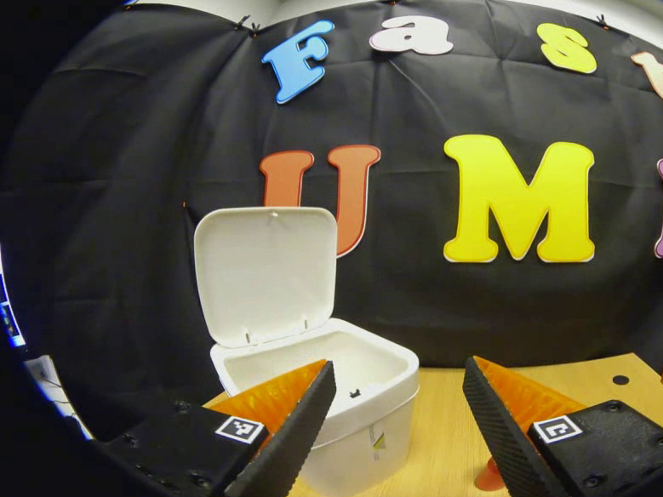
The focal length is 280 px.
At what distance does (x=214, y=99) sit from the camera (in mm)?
702

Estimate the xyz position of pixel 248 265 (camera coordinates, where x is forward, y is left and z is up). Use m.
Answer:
(0.308, 0.097, -0.021)

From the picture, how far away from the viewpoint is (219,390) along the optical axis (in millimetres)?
752

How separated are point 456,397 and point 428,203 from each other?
48.6 centimetres

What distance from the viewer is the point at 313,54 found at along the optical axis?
1.985 ft

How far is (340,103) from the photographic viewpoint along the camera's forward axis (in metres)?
0.58

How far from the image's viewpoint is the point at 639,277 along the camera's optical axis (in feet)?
1.03

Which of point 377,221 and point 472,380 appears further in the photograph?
point 377,221

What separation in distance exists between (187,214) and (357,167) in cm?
52.5

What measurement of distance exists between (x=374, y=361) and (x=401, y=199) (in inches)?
14.48

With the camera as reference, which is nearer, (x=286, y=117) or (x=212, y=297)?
(x=212, y=297)

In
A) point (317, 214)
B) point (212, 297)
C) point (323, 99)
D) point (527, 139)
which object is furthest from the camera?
point (323, 99)

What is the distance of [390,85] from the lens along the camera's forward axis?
536 mm

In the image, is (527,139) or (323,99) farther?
(323,99)

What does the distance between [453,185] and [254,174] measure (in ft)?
1.60

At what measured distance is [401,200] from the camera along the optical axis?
53.7 cm

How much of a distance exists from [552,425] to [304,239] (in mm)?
322

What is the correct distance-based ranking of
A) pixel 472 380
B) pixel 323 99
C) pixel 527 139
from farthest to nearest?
pixel 323 99 → pixel 527 139 → pixel 472 380

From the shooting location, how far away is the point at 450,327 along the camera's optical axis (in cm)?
52.1

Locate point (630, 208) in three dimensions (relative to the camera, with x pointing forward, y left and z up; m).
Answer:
(0.310, -0.624, 0.109)

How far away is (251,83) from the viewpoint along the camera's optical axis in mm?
679

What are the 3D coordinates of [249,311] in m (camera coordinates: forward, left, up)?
(0.318, 0.104, -0.085)

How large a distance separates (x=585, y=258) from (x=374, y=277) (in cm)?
46.4
